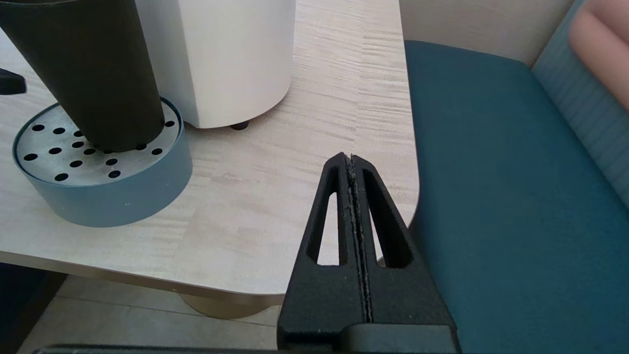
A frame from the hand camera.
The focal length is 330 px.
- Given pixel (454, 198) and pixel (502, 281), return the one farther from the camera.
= pixel (454, 198)
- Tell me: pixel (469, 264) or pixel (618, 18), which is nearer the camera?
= pixel (469, 264)
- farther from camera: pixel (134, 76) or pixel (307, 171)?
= pixel (307, 171)
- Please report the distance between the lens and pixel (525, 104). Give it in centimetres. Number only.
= 96.4
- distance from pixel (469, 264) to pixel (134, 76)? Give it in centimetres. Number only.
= 59.6
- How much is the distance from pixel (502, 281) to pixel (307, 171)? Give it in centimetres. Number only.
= 46.5
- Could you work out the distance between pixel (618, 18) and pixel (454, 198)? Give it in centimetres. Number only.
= 71.9
